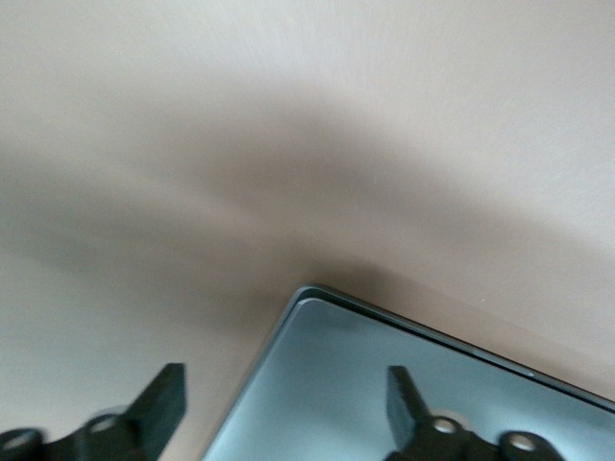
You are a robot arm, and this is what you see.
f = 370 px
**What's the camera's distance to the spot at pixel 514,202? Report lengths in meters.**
0.207 meters

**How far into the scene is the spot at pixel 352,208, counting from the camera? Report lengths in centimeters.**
20.1 centimeters

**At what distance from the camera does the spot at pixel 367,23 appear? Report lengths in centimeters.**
16.4 centimeters

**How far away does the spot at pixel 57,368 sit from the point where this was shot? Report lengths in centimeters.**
23.1 centimeters

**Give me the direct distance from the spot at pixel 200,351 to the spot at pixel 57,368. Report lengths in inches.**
3.5 inches

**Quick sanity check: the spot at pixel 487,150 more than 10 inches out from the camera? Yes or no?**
no

